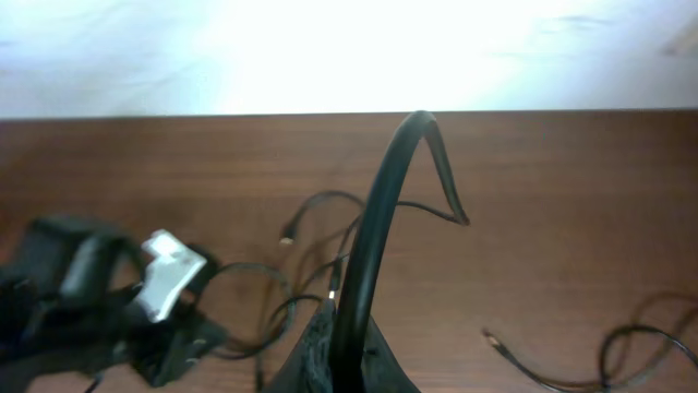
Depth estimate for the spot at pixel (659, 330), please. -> It's about 18.4in away.
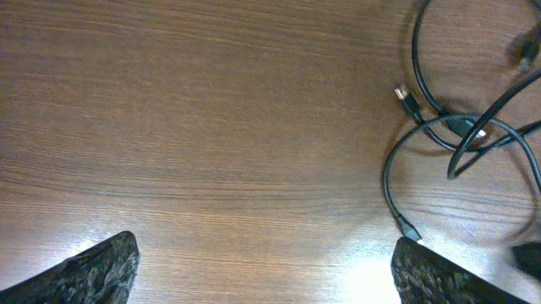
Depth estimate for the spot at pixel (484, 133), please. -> It's about 12.0in away.
